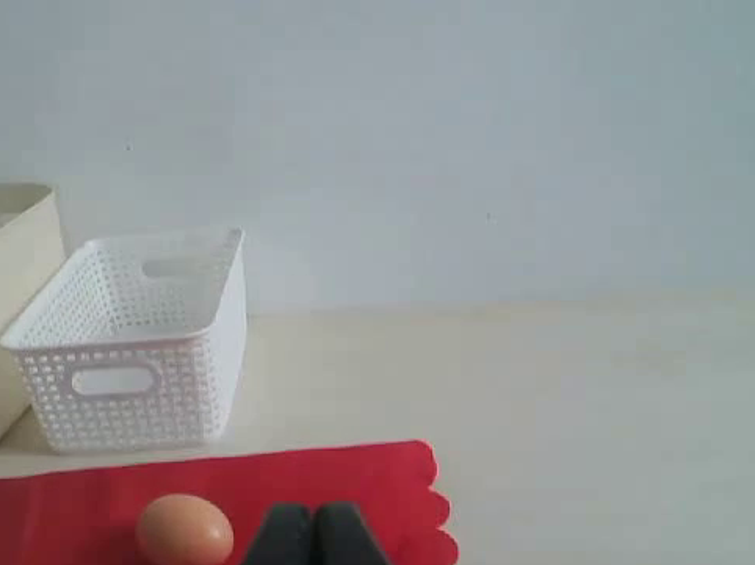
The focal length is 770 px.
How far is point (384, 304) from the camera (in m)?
0.71
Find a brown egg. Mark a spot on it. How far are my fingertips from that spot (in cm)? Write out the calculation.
Where the fingertips would meet: at (317, 561), depth: about 12.0 cm
Brown egg: at (182, 532), depth: about 40.9 cm
Forward = object depth - fingertip depth = 40.9 - 12.0 = 28.9 cm
Right of the fingertips: about -6.7 cm
Down from the fingertips: about 6.6 cm
Distance = sqrt(forward^2 + right^2 + down^2) = sqrt(28.9^2 + (-6.7)^2 + 6.6^2) = 30.4 cm
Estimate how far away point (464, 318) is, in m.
0.67
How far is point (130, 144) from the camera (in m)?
0.66
